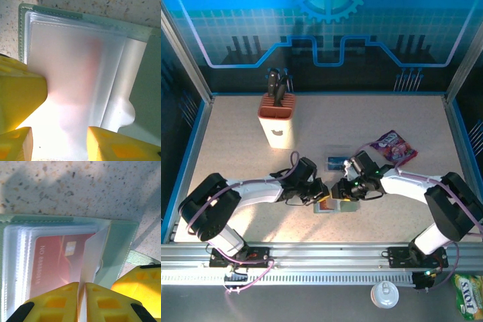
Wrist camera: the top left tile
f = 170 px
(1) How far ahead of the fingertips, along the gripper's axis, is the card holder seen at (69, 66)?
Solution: 2.2 centimeters
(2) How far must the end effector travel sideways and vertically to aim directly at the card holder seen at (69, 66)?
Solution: 0.6 centimeters right, 3.1 centimeters up
